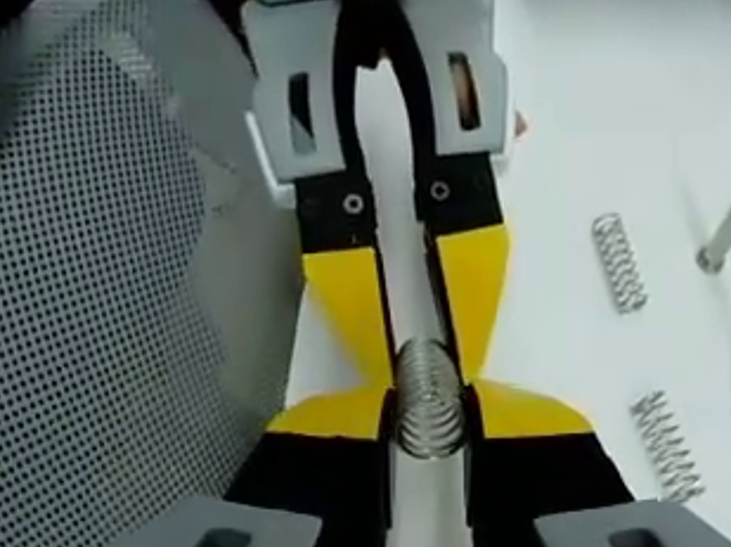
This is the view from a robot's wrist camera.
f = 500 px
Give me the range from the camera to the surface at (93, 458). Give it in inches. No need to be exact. ~7 in.
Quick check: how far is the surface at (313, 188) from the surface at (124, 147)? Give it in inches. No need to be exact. ~5 in.
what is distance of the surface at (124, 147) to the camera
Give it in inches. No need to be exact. ~8 in.
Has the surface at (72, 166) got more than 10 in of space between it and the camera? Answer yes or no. No.
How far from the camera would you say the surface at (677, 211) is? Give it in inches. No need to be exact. ~10 in.
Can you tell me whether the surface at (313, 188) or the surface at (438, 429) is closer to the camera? The surface at (438, 429).
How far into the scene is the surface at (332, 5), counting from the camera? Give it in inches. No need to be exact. ~6 in.
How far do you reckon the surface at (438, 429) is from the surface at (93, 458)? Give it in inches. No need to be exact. ~5 in.
